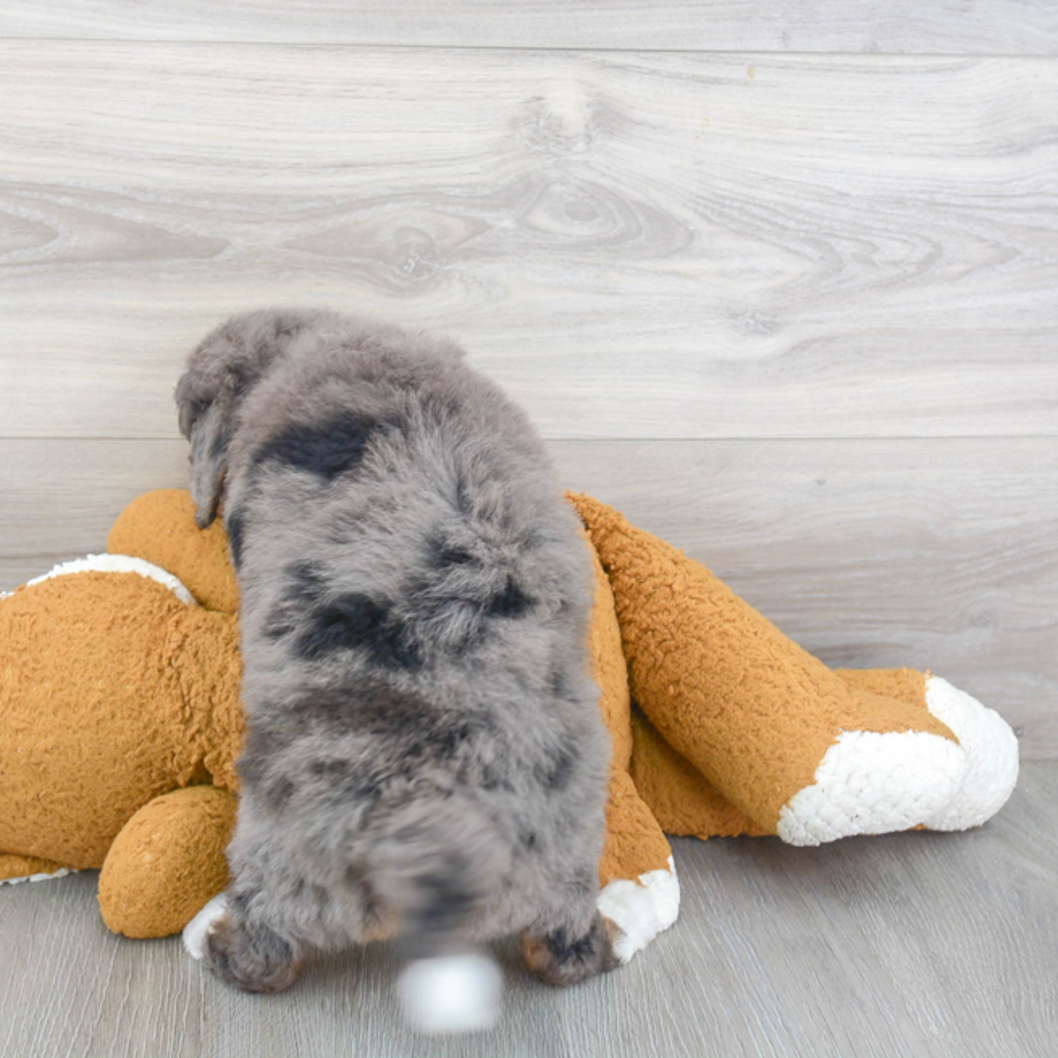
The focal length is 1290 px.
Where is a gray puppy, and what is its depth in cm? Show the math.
Location: (399, 659)
Edges: (336, 315), (462, 1023)
Apparent size = √((462 − 336)² + (1023 − 315)²) = 719 px
Physical size ≈ 31.5 cm
Depth = focal length × physical size ÷ apparent size = 1290 × 31.5 ÷ 719 = 56.5 cm
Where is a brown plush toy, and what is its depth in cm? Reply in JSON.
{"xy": [162, 724], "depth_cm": 65.8}
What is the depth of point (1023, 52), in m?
0.77
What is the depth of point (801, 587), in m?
0.83
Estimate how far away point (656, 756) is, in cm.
76.7
